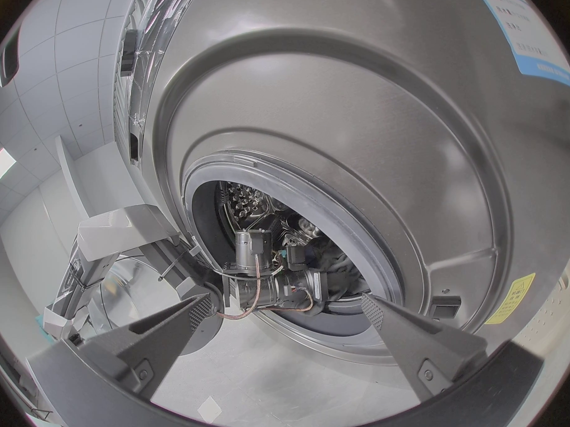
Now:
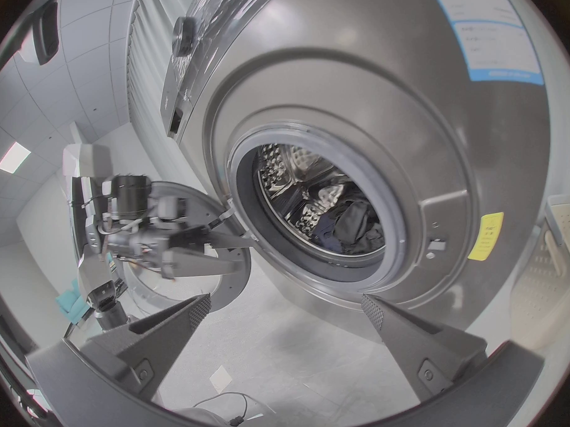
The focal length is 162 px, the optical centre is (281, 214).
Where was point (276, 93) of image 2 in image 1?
[215, 111]
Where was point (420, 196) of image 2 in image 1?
[431, 260]
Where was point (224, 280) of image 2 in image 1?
hidden
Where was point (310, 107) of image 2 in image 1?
[258, 127]
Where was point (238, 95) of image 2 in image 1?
[178, 117]
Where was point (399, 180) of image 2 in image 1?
[401, 239]
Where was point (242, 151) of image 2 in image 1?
[192, 186]
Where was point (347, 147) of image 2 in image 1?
[318, 188]
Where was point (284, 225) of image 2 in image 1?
hidden
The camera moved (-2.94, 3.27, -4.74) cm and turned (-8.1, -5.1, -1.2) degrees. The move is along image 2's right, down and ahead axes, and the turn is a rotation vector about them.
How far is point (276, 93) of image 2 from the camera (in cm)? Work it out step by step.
Same point in image 1: (215, 111)
Lens distortion: too large to triangulate
Depth by eye ≈ 13.1 cm
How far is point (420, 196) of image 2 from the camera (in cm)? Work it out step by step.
Same point in image 1: (431, 260)
Lens distortion: too large to triangulate
Depth by eye ≈ 11.0 cm
